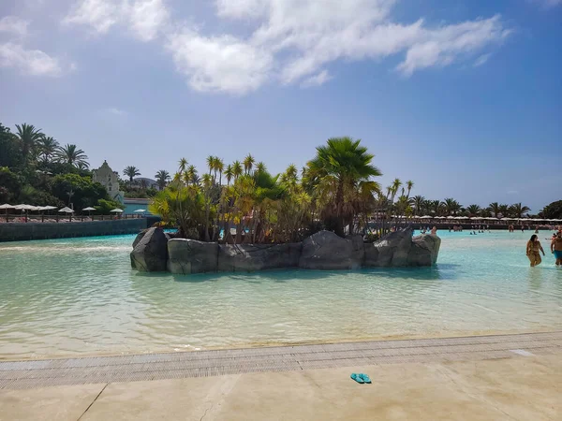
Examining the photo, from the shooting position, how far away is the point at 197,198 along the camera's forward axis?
1606 centimetres

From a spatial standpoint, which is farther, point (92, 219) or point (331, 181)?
point (92, 219)

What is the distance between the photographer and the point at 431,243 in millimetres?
16141

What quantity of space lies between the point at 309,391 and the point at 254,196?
12100 mm

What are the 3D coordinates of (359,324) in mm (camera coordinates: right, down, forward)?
(1370, 1994, 6941)

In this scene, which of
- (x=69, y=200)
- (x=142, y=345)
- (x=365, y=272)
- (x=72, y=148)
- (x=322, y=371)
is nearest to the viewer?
(x=322, y=371)

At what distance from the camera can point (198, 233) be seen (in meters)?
15.9

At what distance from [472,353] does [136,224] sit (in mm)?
46444

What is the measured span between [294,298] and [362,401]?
603 cm

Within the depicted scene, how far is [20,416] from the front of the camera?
3.01 meters

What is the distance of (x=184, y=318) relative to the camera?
730cm

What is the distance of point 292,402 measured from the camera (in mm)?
3262

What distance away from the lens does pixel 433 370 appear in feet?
13.1

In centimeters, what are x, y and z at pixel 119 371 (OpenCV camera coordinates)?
(-162, 162, 398)

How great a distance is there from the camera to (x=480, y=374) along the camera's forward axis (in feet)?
12.8

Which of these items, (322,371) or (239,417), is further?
(322,371)

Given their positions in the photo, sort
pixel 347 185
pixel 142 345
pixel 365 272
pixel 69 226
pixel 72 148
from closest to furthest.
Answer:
pixel 142 345
pixel 365 272
pixel 347 185
pixel 69 226
pixel 72 148

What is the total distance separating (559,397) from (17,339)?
271 inches

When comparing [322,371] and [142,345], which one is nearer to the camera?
[322,371]

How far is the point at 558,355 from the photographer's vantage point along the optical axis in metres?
4.46

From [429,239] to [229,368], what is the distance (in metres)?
13.7

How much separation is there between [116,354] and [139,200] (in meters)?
66.3

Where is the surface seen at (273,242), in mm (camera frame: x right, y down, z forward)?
(-286, 1314, 16109)
